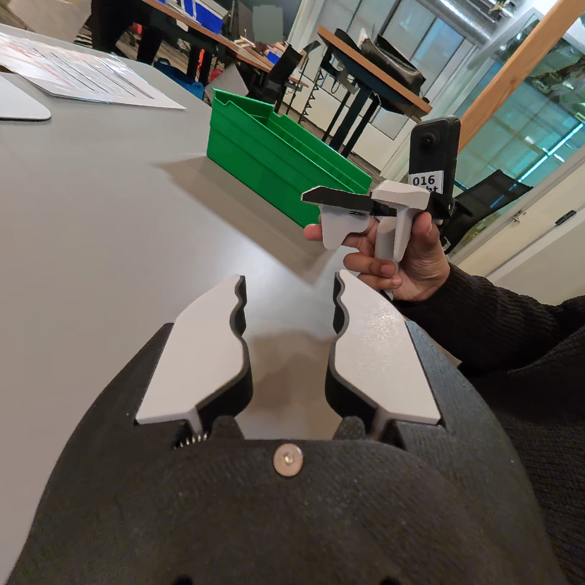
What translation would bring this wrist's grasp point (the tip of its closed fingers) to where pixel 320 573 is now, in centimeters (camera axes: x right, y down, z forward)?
(0.5, 5.2, -10.7)

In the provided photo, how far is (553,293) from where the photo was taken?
7.944ft

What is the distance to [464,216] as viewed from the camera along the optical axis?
1769 millimetres

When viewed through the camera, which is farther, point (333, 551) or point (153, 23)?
point (153, 23)

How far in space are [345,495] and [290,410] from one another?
170 mm

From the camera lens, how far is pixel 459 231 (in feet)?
6.006

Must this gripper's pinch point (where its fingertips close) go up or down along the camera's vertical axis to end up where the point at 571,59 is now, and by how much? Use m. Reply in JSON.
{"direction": "up", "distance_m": 3.049}

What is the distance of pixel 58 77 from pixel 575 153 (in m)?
4.425

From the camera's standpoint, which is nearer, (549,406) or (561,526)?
(561,526)

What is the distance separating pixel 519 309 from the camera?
31.1 cm

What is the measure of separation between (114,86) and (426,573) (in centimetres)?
70.4

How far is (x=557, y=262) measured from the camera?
229.5 centimetres

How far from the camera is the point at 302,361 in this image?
9.57 inches

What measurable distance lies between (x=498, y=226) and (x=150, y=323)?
424.5 centimetres

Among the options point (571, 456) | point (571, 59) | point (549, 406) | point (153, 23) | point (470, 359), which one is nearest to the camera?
point (571, 456)

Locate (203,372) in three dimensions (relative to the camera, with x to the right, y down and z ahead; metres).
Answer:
(-0.026, 0.024, 0.073)

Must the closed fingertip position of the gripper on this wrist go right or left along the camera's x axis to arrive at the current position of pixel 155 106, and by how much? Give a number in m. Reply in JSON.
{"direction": "left", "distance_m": 0.274}

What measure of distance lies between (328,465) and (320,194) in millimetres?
222

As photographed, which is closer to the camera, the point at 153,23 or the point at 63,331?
the point at 63,331

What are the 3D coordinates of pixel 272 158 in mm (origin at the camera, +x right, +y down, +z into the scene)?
(-33, -218, 400)

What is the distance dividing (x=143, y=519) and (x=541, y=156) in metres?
5.999

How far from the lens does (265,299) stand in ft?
0.905

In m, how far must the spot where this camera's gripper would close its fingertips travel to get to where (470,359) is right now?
0.330

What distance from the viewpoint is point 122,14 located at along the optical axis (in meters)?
1.770

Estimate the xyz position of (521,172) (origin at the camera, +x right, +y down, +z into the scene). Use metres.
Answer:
(3.764, -1.963, 4.029)

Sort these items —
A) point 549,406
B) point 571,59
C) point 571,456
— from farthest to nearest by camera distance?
point 571,59 → point 549,406 → point 571,456

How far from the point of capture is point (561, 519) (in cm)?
17.5
